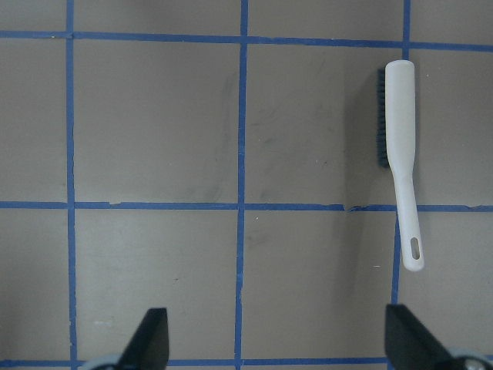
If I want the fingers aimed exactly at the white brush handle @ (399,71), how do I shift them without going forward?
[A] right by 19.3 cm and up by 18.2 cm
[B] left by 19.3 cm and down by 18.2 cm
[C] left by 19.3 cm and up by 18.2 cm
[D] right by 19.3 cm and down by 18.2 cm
A
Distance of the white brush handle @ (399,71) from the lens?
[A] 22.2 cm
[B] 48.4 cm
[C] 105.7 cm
B
